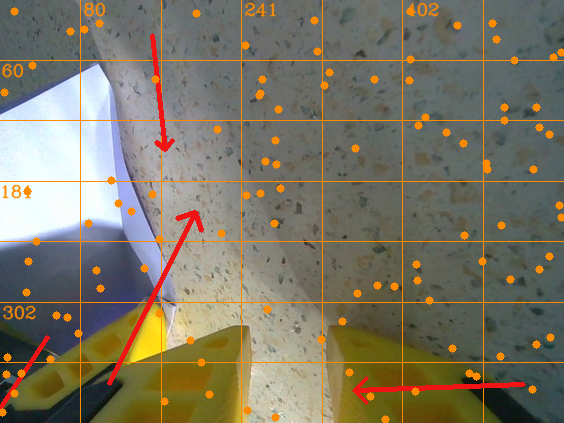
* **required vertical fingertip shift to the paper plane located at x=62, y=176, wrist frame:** up 21 millimeters
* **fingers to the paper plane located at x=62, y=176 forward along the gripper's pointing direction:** 72 millimeters
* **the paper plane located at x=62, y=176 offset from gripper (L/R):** left 98 millimeters
